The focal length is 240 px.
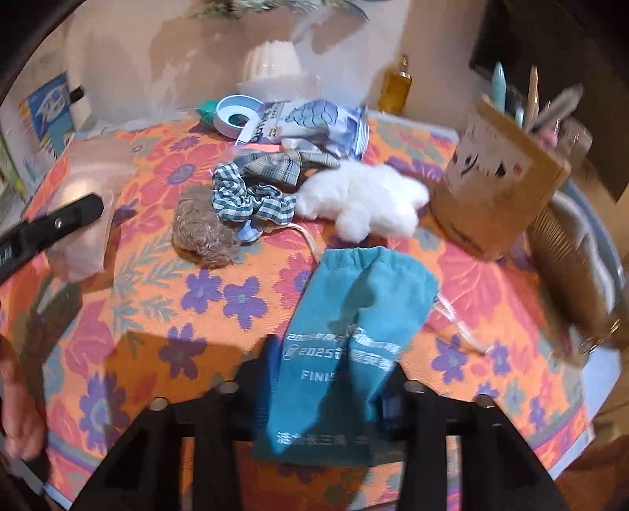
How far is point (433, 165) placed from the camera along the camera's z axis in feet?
0.840

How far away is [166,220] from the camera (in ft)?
0.539

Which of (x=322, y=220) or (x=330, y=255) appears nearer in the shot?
(x=330, y=255)

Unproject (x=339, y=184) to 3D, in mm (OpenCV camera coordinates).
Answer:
(15, -65, 156)

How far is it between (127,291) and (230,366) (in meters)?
0.093

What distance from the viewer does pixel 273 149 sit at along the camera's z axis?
0.575 feet

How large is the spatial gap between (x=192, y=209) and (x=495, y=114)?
209mm

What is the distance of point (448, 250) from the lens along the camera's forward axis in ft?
0.583

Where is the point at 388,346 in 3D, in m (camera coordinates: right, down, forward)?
(0.030, 0.028, 0.096)

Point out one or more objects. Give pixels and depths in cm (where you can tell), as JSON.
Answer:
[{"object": "checked scrunchie", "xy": [252, 197], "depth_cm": 14.3}, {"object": "cardboard pen holder", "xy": [499, 189], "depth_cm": 12.7}, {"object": "woven basket", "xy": [570, 267]}, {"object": "plaid bow", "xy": [275, 165], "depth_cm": 15.0}, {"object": "blue tape roll", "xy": [236, 114], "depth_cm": 23.9}, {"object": "floral tablecloth", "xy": [157, 307], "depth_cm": 12.7}]

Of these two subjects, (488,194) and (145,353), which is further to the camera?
(488,194)

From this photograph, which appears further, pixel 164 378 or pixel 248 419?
pixel 164 378

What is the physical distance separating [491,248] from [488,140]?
91 mm

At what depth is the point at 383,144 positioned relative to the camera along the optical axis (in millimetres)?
263

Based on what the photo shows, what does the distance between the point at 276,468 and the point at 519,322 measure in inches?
8.00

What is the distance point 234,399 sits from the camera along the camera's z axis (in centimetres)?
7.1

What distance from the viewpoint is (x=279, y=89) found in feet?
0.748

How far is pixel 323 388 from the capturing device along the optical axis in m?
0.096
